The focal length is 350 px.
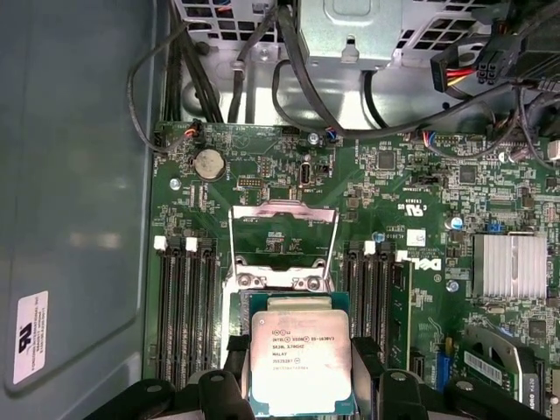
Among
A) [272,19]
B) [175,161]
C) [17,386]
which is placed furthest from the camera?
[175,161]

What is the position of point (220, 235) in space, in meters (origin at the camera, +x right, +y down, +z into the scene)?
(-0.041, 0.015, 0.238)

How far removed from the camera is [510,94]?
0.249 m

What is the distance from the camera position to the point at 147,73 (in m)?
0.228

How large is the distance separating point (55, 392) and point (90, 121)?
0.121 metres

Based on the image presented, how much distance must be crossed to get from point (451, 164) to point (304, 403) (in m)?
0.188

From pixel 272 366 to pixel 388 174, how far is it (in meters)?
0.156

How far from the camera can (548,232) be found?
9.50 inches

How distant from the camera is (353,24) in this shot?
16.1 centimetres

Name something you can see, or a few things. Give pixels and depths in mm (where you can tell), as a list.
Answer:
- cpu cover [282,213]
- finned heat sink [512,263]: 227 mm

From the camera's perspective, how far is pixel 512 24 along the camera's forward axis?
6.47 inches

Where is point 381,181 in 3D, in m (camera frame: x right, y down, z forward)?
(0.071, -0.023, 0.242)

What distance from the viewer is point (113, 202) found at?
19.1 cm

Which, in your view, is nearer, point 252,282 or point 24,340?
point 24,340

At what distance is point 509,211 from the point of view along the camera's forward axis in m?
0.242

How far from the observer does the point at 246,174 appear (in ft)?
0.789

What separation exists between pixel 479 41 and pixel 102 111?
0.241m
